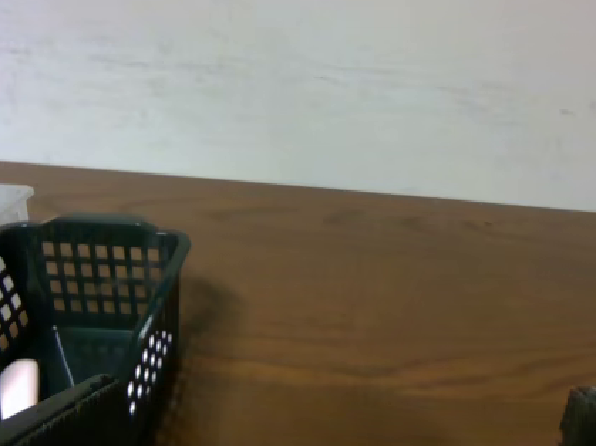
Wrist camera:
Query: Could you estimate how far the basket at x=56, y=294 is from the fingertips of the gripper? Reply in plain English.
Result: It measures 31.2cm.
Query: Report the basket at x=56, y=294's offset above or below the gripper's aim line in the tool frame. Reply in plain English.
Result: Go 9.5cm down.
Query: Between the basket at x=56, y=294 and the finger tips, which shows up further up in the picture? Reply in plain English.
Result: The basket at x=56, y=294 is further up in the picture.
